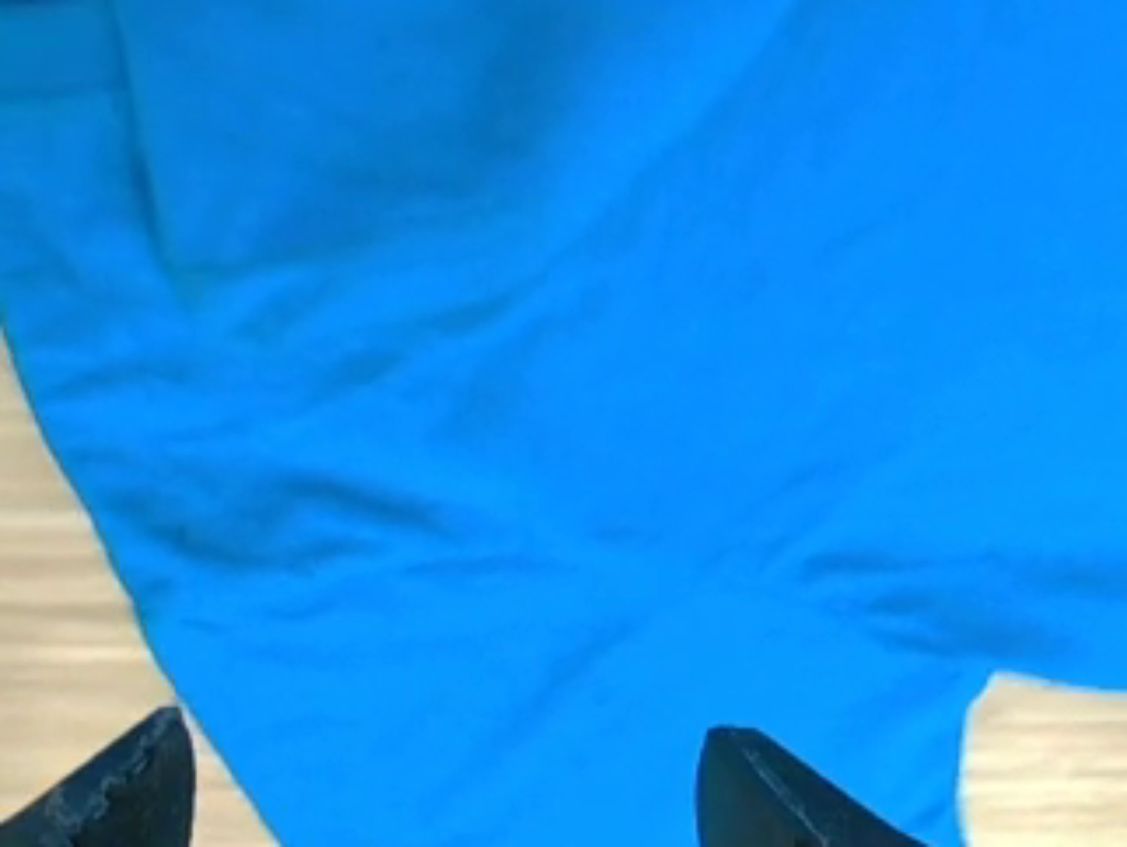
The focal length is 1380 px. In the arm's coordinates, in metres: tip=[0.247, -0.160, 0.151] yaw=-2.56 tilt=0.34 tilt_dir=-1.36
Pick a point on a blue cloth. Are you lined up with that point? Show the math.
Blue cloth: at (635, 250)
Where the gripper would land: (366, 294)
Gap right in the image: about 0.054 m
Gap up in the image: about 0.008 m
Image right, in the arm's axes = (cos(yaw), sin(yaw)) = (cos(-2.56), sin(-2.56)) = (-0.836, -0.549)
Image up, in the arm's axes = (-sin(yaw), cos(yaw)) = (0.549, -0.836)
Move = gap right * image right + gap up * image up = 0.054 * (-0.836, -0.549) + 0.008 * (0.549, -0.836) = (-0.041, -0.036) m
Target = tip + move = (0.247, -0.160) + (-0.041, -0.036) = (0.206, -0.196) m
Length of the move = sqrt((-0.041)^2 + (-0.036)^2) = 0.055 m
Lined up (within 0.02 m)? 0.055 >= 0.02, so no
